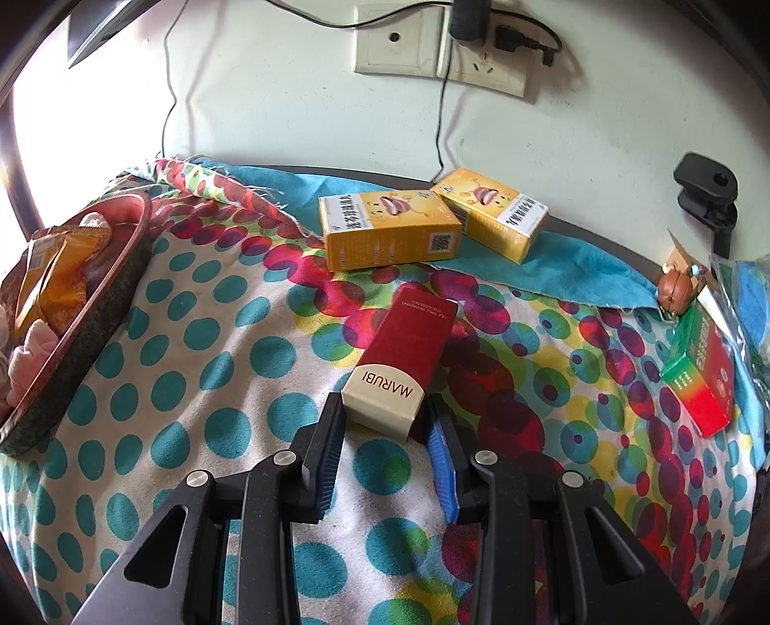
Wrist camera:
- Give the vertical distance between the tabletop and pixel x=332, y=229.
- ~0.032 metres
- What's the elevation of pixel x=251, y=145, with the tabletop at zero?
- ~0.028 metres
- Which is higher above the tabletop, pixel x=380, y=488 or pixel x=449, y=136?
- pixel x=449, y=136
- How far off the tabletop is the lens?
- ~0.124 metres
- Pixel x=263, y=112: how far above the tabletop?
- ~0.073 metres
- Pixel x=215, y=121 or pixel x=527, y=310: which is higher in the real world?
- pixel x=215, y=121
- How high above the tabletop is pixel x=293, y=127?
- ~0.050 metres
